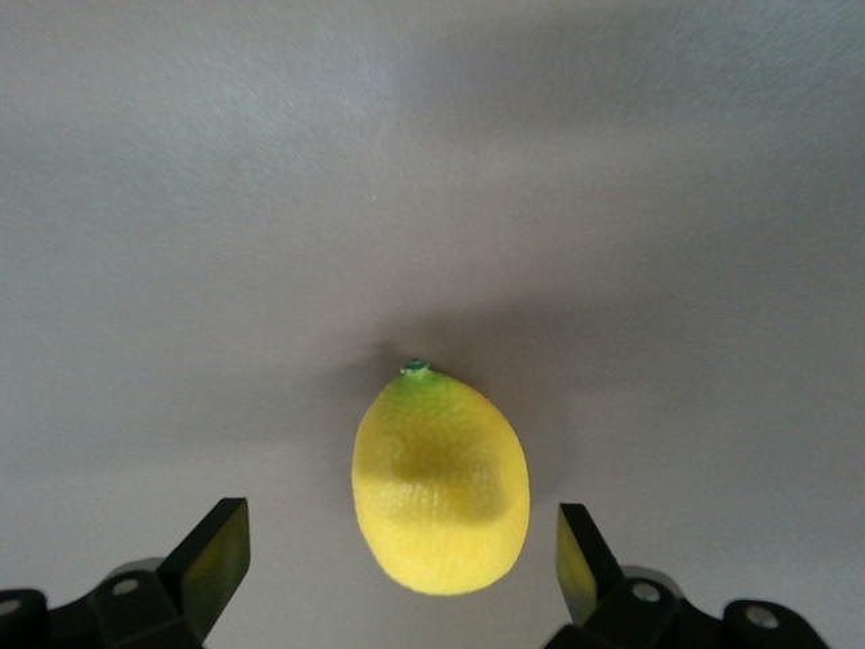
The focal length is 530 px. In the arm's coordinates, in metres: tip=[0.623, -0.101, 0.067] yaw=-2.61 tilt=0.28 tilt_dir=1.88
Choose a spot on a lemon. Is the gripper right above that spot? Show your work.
Lemon: pixel (439, 473)
Where the gripper would land: (406, 513)
Offset right in the image: about 0.011 m
Offset up in the image: about 0.012 m
Image right, in the arm's axes = (cos(yaw), sin(yaw)) = (cos(-2.61), sin(-2.61)) = (-0.862, -0.507)
Image up, in the arm's axes = (-sin(yaw), cos(yaw)) = (0.507, -0.862)
Move = offset right * image right + offset up * image up = 0.011 * (-0.862, -0.507) + 0.012 * (0.507, -0.862) = (-0.003, -0.016) m
Target = tip + move = (0.623, -0.101) + (-0.003, -0.016) = (0.620, -0.117) m
Length of the move = sqrt((-0.003)^2 + (-0.016)^2) = 0.016 m
Lined up (within 0.02 m)? 0.016 < 0.02, so yes
